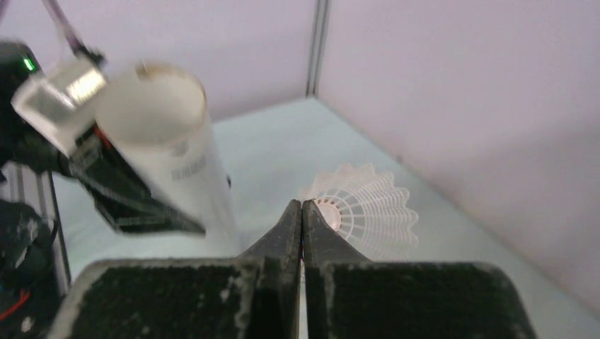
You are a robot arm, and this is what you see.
i need the depth for the point at 101,180
Give it in inches. No need to be exact. about 9 inches
Work out how far the point at 177,56 is from the camera's viewpoint. Give it in inches. No need to be exact. about 28 inches
Is the point at 17,224 more in the foreground than the point at 72,80? Answer yes or no. no
How much farther off is the point at 27,301 than the point at 109,126? Give it in inches. No need to be exact. about 10 inches
Let me check the distance from the point at 109,126 to the point at 510,80. Give it in inches. No need to be exact. about 24 inches
What distance is there between the point at 101,180 and the point at 177,56? Give it in inches. No need to be exact. about 22 inches
From this vantage point, how far off is the point at 510,80? Give it in inches. No need to be exact. about 21 inches
